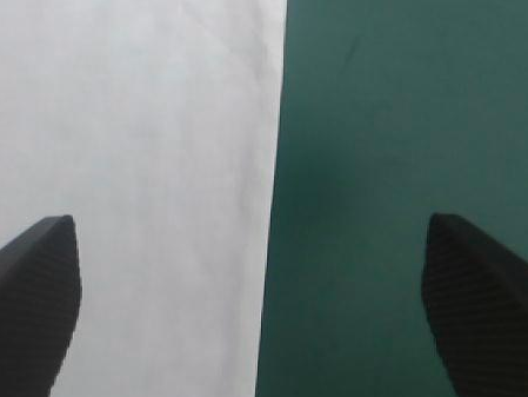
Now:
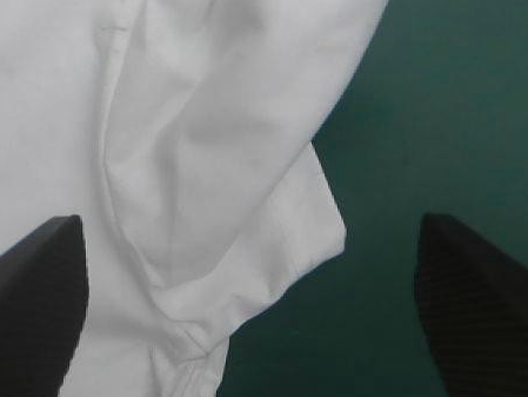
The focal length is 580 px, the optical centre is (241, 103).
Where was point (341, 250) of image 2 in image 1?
hidden
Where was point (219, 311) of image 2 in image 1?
out of view
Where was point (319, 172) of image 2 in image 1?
hidden
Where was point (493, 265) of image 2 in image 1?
on the gripper
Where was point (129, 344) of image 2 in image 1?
out of view
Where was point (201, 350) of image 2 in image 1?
out of view
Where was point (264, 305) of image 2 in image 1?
out of view
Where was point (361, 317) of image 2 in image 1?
out of view
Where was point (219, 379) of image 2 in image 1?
out of view
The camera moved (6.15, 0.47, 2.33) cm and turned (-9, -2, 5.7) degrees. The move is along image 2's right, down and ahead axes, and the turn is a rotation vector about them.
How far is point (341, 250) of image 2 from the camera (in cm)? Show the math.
Match in image 1: hidden, so can't triangulate
Estimated depth ~ 21.8 cm
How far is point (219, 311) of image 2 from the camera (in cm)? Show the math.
Match in image 1: out of view, so can't triangulate
Estimated depth ~ 21.5 cm
